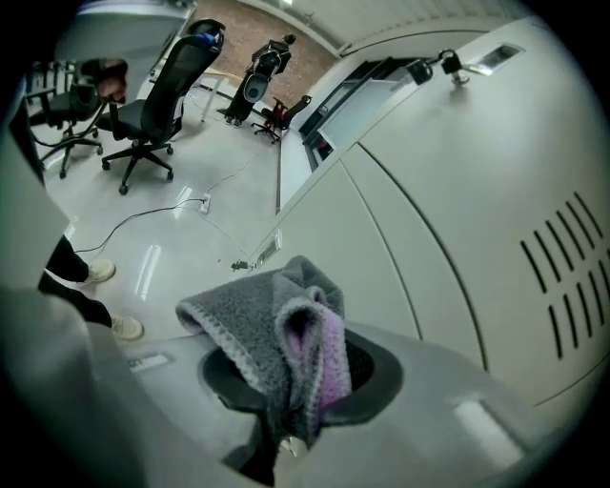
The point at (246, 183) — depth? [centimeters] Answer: 137.0
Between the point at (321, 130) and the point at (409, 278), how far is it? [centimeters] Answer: 259.3
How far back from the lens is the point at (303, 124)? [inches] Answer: 97.5
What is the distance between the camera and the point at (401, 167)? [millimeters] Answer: 92
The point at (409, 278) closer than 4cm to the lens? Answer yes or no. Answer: no
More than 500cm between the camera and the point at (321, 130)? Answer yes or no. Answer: no
